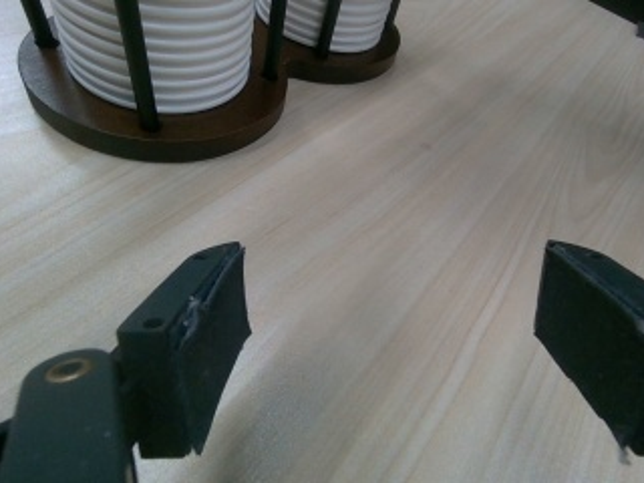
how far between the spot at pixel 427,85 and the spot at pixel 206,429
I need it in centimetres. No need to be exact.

approx 24 cm

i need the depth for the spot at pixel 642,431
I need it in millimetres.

65 mm or so.

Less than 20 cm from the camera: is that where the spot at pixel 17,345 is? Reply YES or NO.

YES

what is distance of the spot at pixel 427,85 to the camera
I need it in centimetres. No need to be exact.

Estimated at 26 cm.

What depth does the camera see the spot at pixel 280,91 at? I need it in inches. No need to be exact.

The spot at pixel 280,91 sits about 8 in away.

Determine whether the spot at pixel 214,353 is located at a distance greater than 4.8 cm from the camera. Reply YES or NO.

YES

